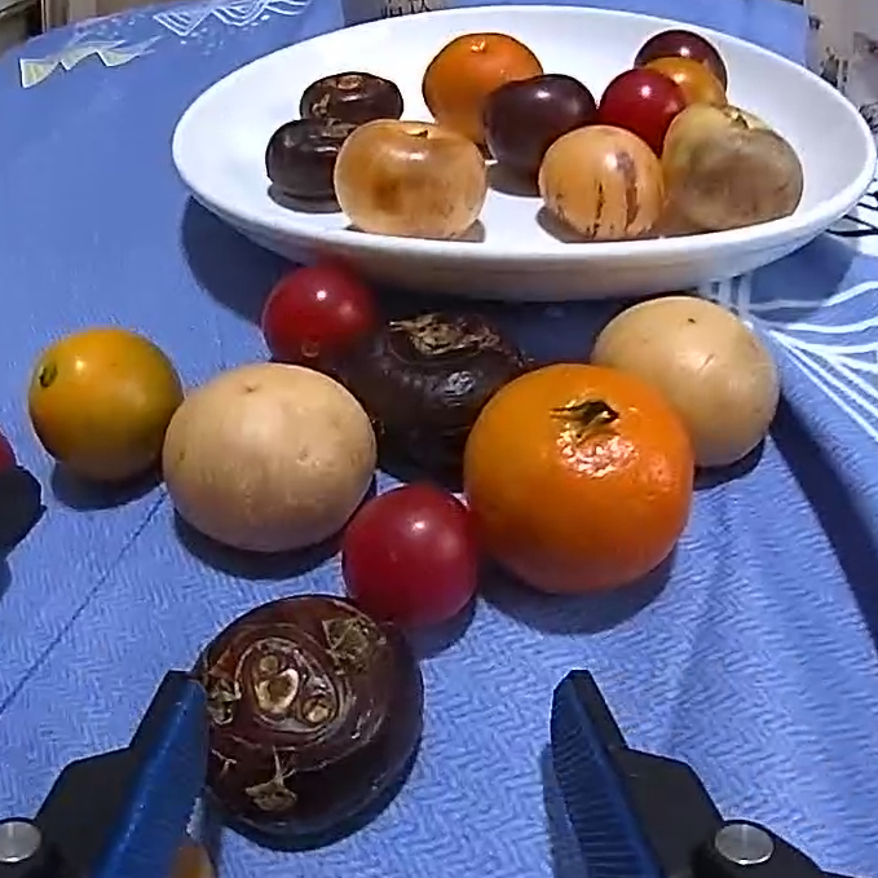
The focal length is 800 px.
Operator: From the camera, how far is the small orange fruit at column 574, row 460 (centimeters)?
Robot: About 13.4 centimeters.
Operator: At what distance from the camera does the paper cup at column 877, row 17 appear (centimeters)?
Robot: About 23.3 centimeters.
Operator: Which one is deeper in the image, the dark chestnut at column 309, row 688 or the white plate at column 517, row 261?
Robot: The white plate.
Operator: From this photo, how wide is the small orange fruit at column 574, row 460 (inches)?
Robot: About 1.7 inches.
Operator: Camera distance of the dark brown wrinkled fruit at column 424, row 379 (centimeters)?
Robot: About 17.3 centimeters.
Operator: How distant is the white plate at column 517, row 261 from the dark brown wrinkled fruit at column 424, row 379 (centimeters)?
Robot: About 3.7 centimeters.
